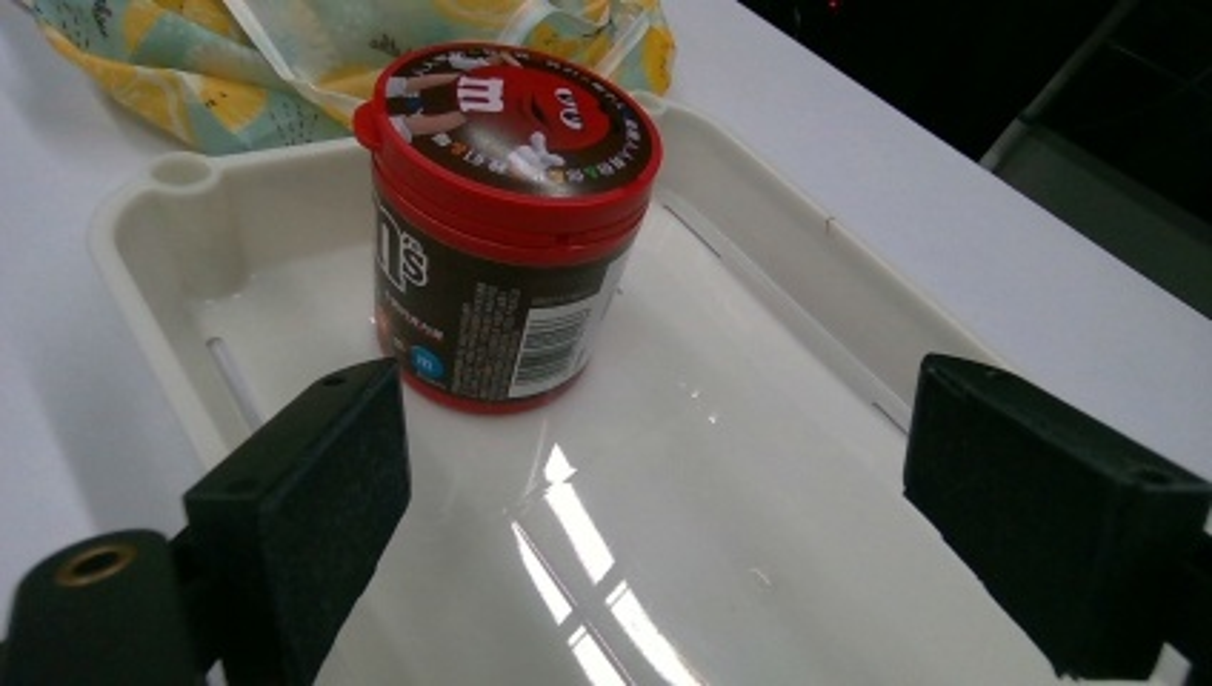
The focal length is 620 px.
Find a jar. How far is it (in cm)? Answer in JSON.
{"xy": [498, 227], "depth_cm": 12.3}
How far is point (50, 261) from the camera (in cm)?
16.7
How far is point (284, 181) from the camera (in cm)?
17.1
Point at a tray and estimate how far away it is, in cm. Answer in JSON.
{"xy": [144, 215], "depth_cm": 14.6}
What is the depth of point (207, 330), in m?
0.17
